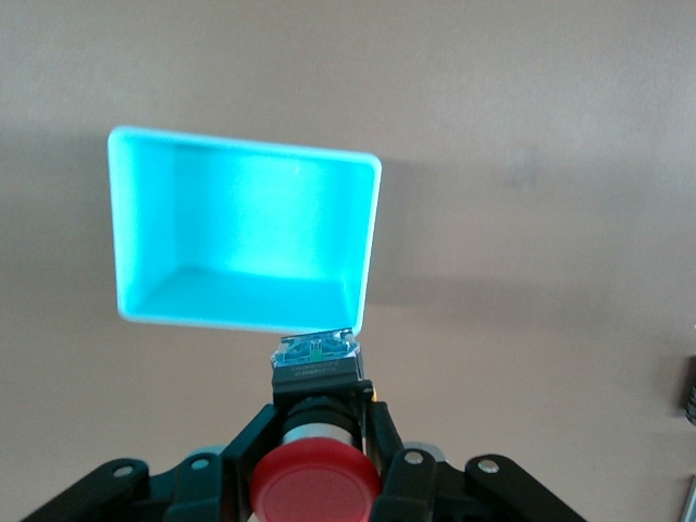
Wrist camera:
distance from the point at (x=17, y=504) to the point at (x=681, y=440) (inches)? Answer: 23.5
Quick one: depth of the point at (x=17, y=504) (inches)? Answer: 14.5
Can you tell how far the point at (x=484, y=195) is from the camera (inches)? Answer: 12.0
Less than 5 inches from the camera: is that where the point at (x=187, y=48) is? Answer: No
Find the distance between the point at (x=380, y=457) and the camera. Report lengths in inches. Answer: 4.8
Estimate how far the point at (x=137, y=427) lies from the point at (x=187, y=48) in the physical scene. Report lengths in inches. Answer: 11.7
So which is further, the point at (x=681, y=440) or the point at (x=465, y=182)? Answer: point at (x=681, y=440)
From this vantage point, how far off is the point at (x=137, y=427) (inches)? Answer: 13.8
